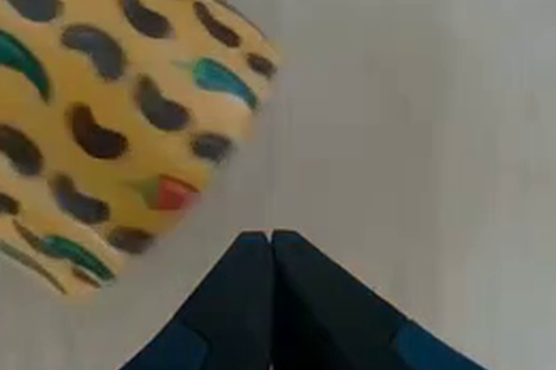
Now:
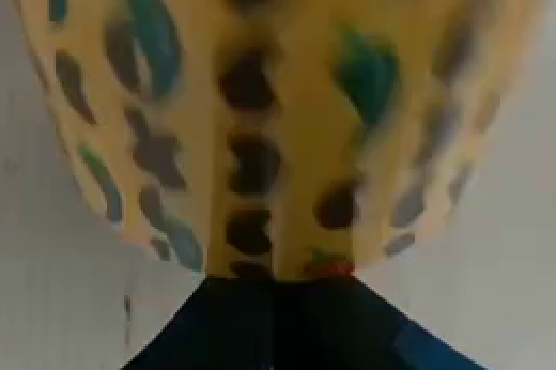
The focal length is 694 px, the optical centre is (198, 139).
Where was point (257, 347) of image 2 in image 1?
on the gripper
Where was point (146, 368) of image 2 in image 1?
on the gripper
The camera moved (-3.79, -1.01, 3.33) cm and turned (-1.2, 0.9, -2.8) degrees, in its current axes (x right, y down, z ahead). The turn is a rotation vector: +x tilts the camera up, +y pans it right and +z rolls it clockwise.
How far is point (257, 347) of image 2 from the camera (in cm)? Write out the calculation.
Same point in image 1: it moves with the camera, so can't triangulate
Depth by eye: about 6.8 cm
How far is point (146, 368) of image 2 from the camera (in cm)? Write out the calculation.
Same point in image 1: it moves with the camera, so can't triangulate
Depth by eye: about 6.3 cm
